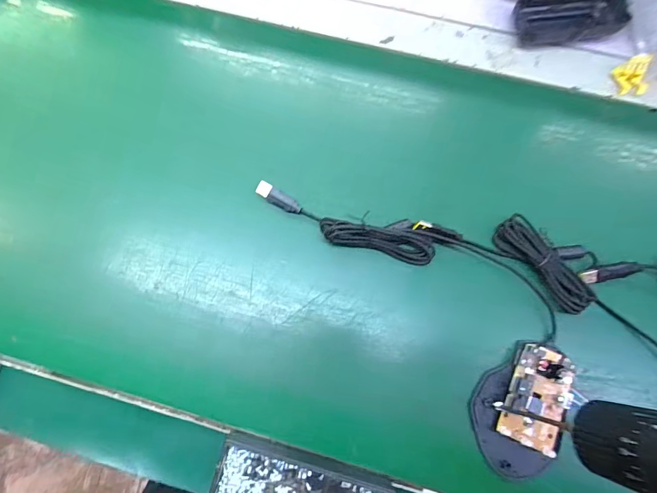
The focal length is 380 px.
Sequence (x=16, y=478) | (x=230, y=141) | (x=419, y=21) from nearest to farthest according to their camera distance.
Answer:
(x=230, y=141) < (x=419, y=21) < (x=16, y=478)

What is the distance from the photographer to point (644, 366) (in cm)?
35.3

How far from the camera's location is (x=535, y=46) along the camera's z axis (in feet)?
1.362

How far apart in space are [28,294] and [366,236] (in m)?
0.389

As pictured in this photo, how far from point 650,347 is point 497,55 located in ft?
1.042

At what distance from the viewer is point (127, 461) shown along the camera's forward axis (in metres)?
0.307

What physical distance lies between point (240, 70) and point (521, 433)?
42.9 cm

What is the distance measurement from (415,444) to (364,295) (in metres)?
0.187

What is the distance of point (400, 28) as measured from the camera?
0.418 metres

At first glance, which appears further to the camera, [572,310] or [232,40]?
[232,40]

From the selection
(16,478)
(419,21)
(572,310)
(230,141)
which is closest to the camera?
(572,310)

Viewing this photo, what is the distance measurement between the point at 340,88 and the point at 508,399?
33.0 cm

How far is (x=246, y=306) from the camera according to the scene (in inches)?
13.42

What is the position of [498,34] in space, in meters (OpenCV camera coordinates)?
(0.181, -0.228, 0.418)

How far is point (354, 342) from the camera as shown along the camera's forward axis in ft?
1.508

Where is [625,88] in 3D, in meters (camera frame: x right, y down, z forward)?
(0.301, -0.161, 0.406)

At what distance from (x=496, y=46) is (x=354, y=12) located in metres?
0.158

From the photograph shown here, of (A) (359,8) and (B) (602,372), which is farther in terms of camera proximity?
(A) (359,8)

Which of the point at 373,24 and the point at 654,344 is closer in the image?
the point at 654,344

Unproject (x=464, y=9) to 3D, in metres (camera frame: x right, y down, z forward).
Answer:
(0.145, -0.256, 0.419)

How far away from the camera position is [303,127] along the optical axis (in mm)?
391

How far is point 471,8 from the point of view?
418 mm

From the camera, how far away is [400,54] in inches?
16.06
